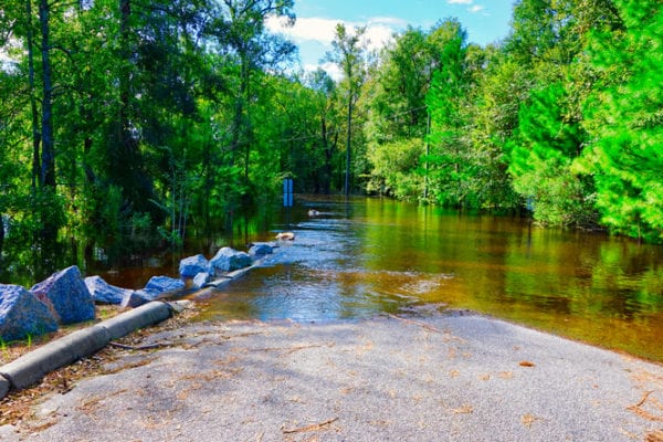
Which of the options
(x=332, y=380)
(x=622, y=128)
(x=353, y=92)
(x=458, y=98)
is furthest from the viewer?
(x=353, y=92)

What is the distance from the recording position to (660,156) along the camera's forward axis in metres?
10.3

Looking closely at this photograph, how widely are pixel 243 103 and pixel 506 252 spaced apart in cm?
1546

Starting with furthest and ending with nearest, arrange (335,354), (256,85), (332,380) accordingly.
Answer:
1. (256,85)
2. (335,354)
3. (332,380)

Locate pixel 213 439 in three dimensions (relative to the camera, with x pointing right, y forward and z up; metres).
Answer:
(-0.76, 3.13, -1.40)

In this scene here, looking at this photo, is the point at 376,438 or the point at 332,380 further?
the point at 332,380

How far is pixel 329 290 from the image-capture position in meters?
8.79

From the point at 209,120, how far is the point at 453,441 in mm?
17390

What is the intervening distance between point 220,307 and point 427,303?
10.7 ft

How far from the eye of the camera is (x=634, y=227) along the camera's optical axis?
53.7 feet

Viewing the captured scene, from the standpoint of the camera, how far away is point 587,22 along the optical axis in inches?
705

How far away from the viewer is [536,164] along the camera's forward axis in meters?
20.4

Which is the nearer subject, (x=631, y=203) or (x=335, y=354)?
(x=335, y=354)

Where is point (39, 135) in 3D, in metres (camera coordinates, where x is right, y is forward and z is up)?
(-8.24, 13.74, 2.41)

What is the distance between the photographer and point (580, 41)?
19188mm

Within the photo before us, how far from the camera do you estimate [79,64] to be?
42.6ft

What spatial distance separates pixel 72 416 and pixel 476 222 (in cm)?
2140

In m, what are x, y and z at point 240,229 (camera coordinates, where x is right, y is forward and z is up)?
(-3.67, 19.64, -0.33)

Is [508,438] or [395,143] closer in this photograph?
[508,438]

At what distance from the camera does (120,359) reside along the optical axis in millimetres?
4590

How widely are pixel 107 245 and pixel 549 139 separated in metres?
17.5

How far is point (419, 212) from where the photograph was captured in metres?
28.9

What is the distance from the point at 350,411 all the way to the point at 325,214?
75.9ft
